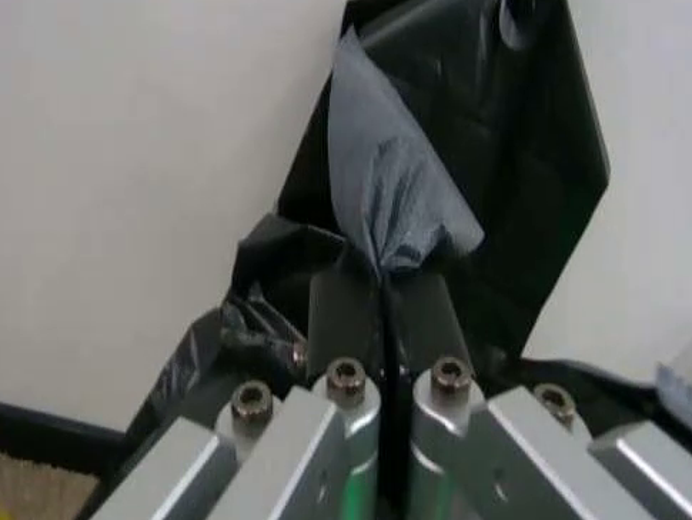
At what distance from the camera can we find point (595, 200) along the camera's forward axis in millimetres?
483

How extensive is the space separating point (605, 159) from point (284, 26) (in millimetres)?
338

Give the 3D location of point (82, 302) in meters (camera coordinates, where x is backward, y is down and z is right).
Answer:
(-0.449, 0.032, -0.265)

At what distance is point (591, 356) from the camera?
62.7 cm

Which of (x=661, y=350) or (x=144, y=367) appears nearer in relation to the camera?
(x=144, y=367)

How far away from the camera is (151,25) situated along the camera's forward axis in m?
0.386

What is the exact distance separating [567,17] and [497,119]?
0.307 ft

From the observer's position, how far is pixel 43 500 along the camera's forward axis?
0.466 metres

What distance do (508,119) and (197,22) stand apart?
30.0 cm

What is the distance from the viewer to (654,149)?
54.7 cm

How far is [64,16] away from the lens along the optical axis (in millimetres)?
368

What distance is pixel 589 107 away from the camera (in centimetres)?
46.5

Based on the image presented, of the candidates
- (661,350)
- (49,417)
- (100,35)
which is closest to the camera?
(100,35)

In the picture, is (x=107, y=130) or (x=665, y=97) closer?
(x=107, y=130)

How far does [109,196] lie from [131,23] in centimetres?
12.0

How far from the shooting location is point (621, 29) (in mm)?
487

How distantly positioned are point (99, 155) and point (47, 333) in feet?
0.508

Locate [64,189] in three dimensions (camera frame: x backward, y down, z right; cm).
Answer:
(-41.1, -4.9, -25.9)

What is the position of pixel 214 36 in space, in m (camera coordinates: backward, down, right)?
(-0.400, -0.148, -0.116)

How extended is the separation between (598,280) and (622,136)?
140 millimetres

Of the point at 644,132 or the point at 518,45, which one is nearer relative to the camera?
the point at 518,45

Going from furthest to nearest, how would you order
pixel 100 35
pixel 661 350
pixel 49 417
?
pixel 661 350 → pixel 49 417 → pixel 100 35

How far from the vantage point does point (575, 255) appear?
22.50 inches
